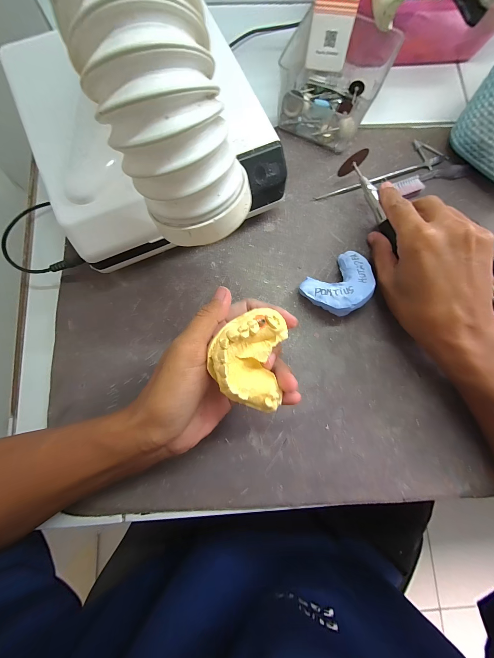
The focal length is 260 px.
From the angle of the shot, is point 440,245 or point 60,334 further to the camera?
point 60,334

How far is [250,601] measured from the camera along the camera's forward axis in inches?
8.71

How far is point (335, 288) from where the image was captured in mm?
237

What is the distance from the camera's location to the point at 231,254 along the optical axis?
26.8 centimetres

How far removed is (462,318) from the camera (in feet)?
0.649

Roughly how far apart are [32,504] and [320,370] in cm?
24.7

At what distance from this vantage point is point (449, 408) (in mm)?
247

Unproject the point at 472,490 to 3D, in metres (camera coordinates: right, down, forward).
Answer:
(0.206, 0.148, 0.235)

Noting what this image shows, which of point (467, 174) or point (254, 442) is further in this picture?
point (467, 174)

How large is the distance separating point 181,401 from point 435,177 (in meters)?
0.357

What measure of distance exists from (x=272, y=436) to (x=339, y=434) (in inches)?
2.50

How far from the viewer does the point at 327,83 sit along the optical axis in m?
0.279

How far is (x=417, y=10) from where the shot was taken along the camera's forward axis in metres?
0.265

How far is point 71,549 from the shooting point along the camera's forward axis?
58.1 centimetres

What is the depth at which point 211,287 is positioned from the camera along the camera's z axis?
26.2cm

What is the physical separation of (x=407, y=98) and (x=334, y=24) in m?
0.150

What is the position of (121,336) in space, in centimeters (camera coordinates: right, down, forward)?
(-12.2, 0.7, 24.9)

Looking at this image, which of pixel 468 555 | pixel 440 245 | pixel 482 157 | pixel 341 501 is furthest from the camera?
pixel 468 555

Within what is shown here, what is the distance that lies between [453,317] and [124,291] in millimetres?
290

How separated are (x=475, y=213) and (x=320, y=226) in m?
0.175

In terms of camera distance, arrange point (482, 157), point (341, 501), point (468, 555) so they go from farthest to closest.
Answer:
point (468, 555) → point (482, 157) → point (341, 501)

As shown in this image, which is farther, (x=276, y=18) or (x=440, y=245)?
(x=276, y=18)

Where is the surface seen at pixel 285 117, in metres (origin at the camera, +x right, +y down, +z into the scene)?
(0.042, -0.230, 0.279)
